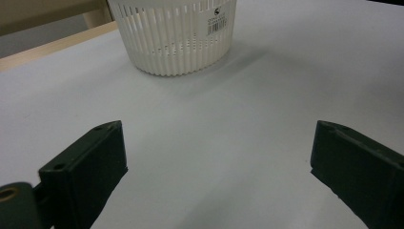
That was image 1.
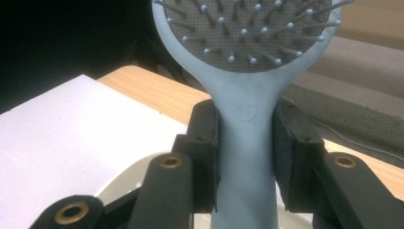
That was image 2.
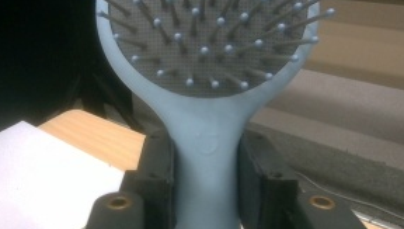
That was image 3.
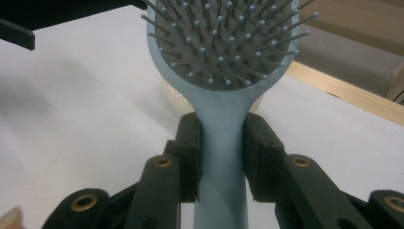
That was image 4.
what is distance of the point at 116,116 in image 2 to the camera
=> Looks like 38.7 cm.
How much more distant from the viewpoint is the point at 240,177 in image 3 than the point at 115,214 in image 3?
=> The point at 240,177 in image 3 is farther by 2.7 cm.
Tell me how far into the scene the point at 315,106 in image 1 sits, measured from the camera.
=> Approximately 21.8 cm.
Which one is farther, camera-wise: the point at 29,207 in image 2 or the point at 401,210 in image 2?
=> The point at 29,207 in image 2, I'd say.
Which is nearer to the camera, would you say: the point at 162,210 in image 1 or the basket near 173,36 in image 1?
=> The point at 162,210 in image 1 is nearer.
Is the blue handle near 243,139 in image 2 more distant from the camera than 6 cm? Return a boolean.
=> True
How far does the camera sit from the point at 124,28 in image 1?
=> Approximately 23.2 cm.
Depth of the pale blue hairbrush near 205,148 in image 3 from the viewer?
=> Roughly 9.1 cm from the viewpoint.
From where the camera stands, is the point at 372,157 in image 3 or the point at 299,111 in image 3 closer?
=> The point at 372,157 in image 3 is nearer the lens.
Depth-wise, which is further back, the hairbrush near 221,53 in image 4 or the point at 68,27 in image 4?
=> The point at 68,27 in image 4 is farther.
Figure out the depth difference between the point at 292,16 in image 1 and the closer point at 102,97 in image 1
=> The gap is 14.7 cm.
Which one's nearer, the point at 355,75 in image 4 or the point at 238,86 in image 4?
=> That would be the point at 238,86 in image 4.
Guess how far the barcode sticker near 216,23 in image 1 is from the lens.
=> Around 22.7 cm.
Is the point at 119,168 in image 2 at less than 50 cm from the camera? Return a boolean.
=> True
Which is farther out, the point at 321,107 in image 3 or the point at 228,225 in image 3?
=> The point at 321,107 in image 3, it's more distant.
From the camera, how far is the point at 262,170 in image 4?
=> 7.5 cm from the camera.
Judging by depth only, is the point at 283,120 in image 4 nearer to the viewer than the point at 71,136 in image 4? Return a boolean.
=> False
